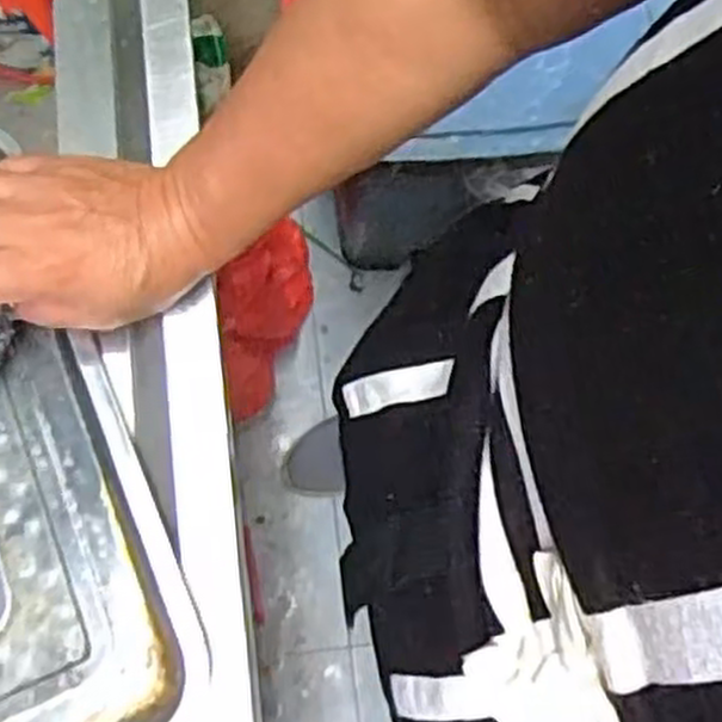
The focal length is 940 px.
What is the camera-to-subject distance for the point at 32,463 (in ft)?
1.458

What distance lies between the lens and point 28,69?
695 millimetres

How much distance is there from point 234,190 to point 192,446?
175mm

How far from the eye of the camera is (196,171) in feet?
1.318

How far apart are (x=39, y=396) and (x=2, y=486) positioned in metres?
0.046

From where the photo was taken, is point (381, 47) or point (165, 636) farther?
point (165, 636)

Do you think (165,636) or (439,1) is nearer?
(439,1)

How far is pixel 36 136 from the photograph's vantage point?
2.327ft

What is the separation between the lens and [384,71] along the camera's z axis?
338 millimetres

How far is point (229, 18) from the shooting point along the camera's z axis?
3.605 feet

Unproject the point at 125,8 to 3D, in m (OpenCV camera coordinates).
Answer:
(-0.131, -0.196, 0.497)

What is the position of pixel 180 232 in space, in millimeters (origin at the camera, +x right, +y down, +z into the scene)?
(-81, -58, 411)

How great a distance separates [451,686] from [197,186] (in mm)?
229

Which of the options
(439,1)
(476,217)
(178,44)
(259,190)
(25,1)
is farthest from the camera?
(25,1)

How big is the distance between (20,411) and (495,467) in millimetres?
262

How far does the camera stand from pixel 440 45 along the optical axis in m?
0.326

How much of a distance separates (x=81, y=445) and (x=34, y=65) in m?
0.383

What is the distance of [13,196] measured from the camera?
40.8cm

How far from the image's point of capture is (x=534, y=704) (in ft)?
0.920

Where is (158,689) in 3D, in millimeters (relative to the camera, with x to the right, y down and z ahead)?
(-89, 141, 417)

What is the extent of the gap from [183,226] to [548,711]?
24.4 centimetres

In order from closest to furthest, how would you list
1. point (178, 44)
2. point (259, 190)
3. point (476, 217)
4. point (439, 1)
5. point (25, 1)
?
point (439, 1), point (259, 190), point (476, 217), point (178, 44), point (25, 1)
